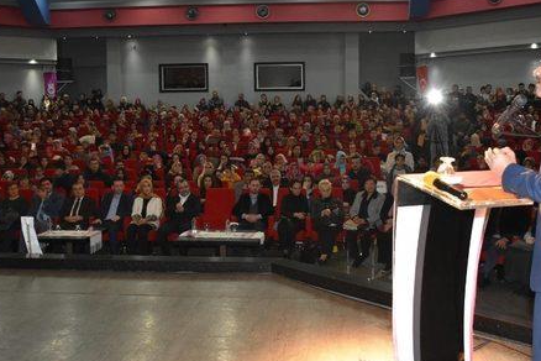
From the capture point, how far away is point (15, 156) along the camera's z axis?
444 inches

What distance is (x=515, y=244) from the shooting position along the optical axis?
17.1ft

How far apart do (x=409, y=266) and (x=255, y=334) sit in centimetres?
149

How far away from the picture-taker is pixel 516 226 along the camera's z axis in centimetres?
515

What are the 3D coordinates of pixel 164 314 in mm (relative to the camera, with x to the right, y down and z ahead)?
(-762, 970, 4168)

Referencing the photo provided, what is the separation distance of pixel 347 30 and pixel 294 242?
39.6 feet

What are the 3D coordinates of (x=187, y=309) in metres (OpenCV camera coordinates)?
(-0.62, 0.96, 4.28)

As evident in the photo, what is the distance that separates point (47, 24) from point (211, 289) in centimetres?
1501

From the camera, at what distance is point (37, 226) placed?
7.06 metres

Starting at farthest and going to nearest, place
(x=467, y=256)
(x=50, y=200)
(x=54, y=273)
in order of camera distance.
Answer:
(x=50, y=200) > (x=54, y=273) > (x=467, y=256)

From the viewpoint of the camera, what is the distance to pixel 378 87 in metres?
19.0

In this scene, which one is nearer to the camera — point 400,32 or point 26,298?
point 26,298

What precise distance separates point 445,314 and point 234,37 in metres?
16.8

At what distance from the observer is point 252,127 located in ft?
44.7

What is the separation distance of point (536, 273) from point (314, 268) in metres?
3.01

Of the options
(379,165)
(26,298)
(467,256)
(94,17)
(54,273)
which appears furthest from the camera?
(94,17)

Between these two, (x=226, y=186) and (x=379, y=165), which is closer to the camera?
(x=226, y=186)

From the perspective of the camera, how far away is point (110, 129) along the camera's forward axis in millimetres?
13836

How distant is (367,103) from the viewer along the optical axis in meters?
16.5

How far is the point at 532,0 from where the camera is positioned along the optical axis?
13.8 meters

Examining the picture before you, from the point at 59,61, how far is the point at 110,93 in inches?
105

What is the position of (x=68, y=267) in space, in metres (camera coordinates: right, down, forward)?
(-1.97, 0.85, 5.66)
